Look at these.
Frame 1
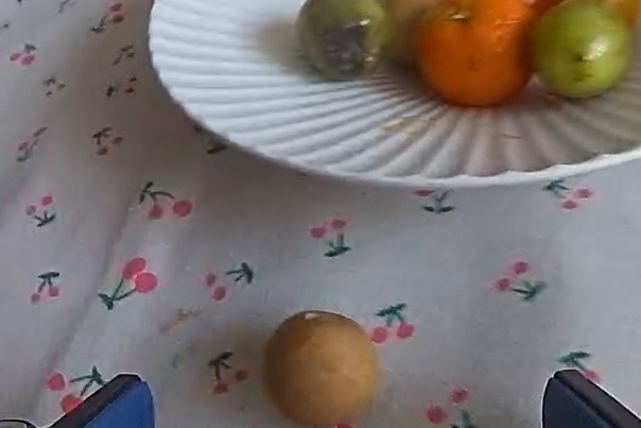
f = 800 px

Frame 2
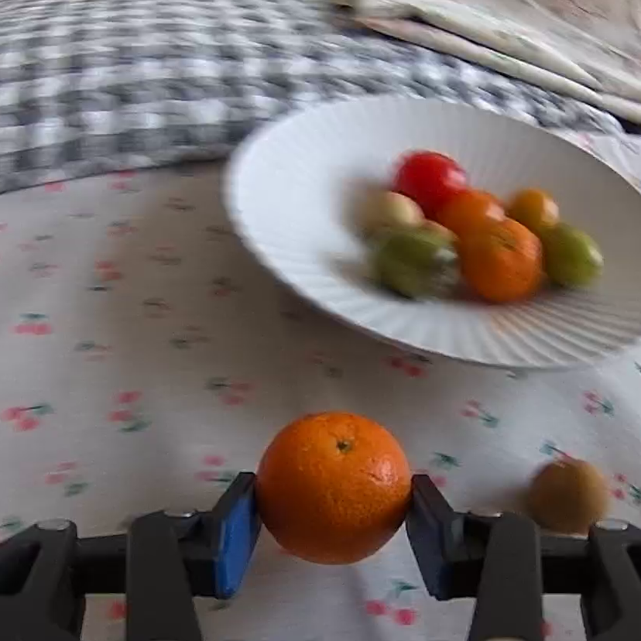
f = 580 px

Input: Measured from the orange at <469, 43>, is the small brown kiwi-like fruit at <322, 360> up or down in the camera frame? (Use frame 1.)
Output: down
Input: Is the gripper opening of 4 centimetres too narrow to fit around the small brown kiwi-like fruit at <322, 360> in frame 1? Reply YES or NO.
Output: NO
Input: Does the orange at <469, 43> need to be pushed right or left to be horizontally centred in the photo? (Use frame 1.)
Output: left
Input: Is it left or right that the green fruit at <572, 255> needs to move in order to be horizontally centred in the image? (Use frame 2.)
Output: left
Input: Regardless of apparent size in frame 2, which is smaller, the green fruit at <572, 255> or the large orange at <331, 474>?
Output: the green fruit
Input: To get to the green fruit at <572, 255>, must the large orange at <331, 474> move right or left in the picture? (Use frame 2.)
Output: right
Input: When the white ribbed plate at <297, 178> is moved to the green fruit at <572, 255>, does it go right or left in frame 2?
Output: right
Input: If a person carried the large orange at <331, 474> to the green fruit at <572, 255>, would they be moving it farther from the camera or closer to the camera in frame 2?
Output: farther
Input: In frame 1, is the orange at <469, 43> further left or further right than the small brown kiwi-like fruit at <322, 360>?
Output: right
